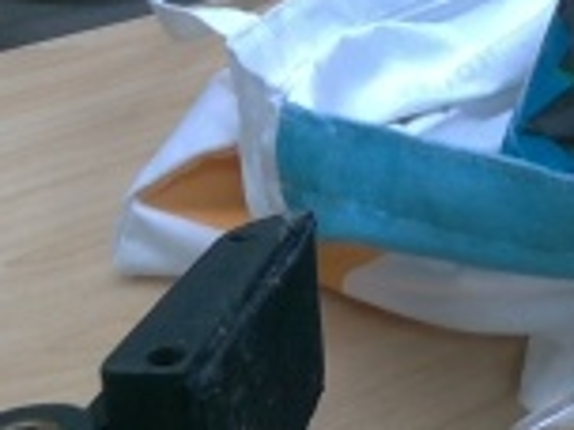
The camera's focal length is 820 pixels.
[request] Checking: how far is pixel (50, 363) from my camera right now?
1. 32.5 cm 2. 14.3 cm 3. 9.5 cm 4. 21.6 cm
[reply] 1
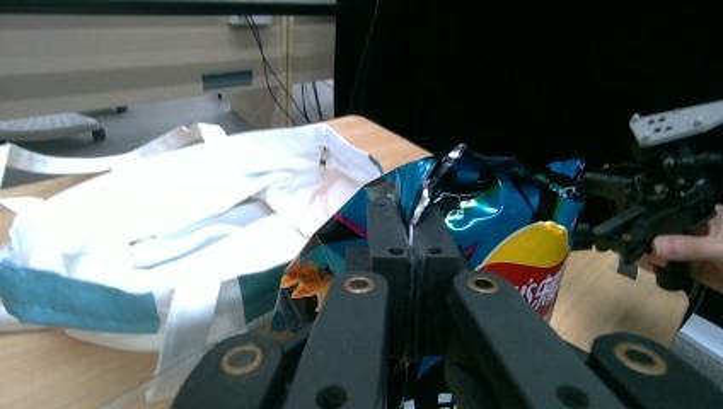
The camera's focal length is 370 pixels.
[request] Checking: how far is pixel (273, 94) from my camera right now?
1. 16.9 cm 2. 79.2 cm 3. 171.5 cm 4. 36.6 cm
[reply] 3
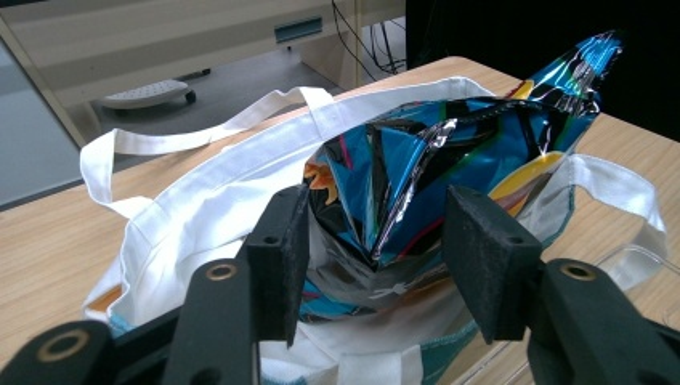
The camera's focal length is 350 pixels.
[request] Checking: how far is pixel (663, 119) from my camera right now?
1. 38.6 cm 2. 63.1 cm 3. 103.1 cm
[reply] 3
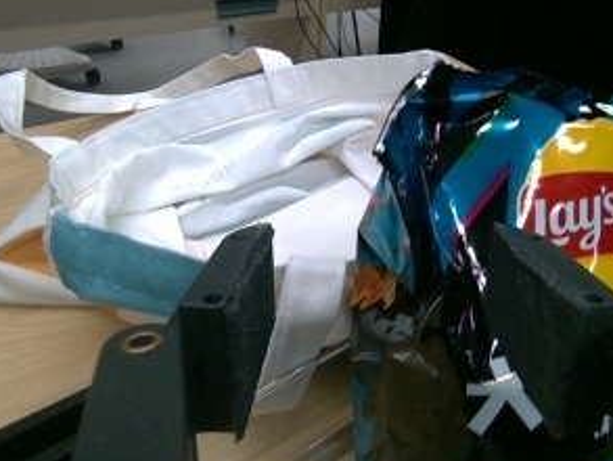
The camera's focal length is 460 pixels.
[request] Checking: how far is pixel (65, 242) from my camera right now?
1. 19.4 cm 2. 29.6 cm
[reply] 1
